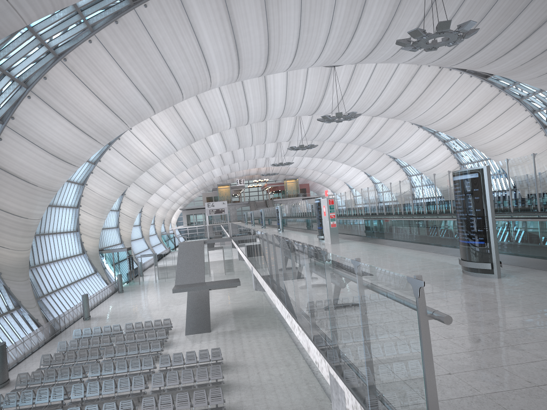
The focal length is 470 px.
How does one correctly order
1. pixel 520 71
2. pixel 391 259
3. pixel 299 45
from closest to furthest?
pixel 391 259 < pixel 299 45 < pixel 520 71

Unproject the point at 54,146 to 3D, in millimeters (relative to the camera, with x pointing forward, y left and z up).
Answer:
(27436, 12700, 3388)

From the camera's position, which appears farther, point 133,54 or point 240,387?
point 133,54

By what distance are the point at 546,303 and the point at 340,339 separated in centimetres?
345

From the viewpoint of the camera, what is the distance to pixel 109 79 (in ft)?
85.8

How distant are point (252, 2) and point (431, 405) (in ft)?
86.0

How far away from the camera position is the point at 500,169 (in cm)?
1185

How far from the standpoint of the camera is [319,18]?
2787 cm

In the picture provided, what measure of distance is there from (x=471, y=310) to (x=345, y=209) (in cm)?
2045

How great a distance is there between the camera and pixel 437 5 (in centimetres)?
2830

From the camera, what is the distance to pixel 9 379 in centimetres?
2101

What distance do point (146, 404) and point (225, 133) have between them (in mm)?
50349

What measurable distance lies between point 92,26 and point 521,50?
1086 inches

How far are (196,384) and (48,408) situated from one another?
201 inches

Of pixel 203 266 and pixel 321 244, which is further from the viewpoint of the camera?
pixel 203 266

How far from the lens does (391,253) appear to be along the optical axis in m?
13.2

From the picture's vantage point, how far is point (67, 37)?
2253cm

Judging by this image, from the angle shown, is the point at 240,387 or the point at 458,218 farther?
the point at 240,387

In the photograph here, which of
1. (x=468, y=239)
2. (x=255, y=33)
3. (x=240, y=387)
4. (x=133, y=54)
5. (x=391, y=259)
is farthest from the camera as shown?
(x=255, y=33)

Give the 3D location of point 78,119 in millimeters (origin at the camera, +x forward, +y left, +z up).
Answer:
(27157, 11193, 4915)

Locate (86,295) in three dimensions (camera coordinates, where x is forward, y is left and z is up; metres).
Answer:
(34.22, 13.53, -6.54)

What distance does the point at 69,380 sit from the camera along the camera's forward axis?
19.3 metres

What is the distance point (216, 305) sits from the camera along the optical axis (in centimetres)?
3516
